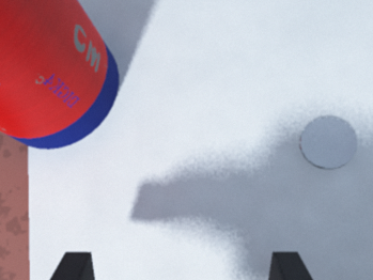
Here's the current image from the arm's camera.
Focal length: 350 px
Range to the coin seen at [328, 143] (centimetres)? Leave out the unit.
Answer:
14.6
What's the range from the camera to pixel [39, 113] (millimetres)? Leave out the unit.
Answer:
141
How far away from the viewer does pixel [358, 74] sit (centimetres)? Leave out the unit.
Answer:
15.7
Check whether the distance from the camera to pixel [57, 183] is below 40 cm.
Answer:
yes
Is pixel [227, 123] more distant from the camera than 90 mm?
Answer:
yes
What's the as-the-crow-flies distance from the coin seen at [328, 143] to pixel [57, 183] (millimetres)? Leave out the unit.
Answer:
123
